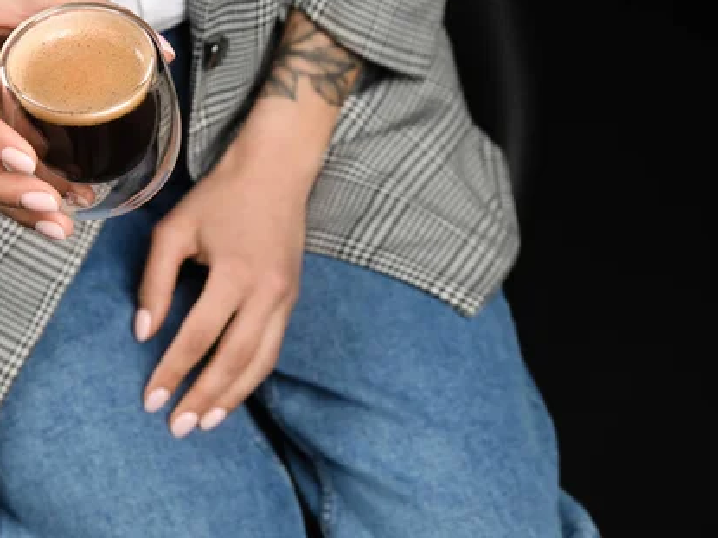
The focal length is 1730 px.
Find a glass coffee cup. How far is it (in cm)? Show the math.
Position in the image: (92, 106)
Endpoints: (52, 7), (135, 208)
Apparent size = √((135 − 52)² + (208 − 7)²) = 217 px
Physical size ≈ 9.0 cm
Distance = focal length × physical size / apparent size = 1730 × 9.0 / 217 = 71.8 cm
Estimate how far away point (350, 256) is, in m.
0.93
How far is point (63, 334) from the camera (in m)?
0.89
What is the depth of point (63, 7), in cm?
71.9
